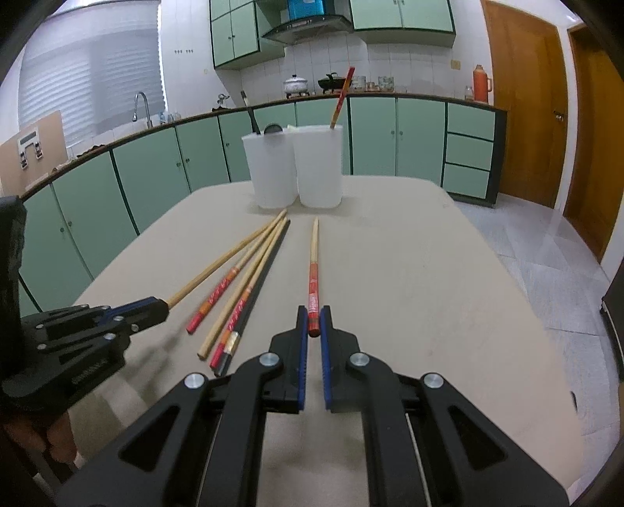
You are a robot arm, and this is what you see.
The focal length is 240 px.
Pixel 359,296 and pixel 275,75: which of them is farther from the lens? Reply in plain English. Pixel 275,75 is further.
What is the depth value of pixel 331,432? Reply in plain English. About 4.4 inches from the camera.
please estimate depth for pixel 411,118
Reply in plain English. Depth: 55.0 inches.
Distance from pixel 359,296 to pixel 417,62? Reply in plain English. I'd say 91.6 inches.
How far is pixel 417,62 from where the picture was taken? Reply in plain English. Its depth is about 57.2 inches.
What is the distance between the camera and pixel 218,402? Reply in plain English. Around 2.4 inches.
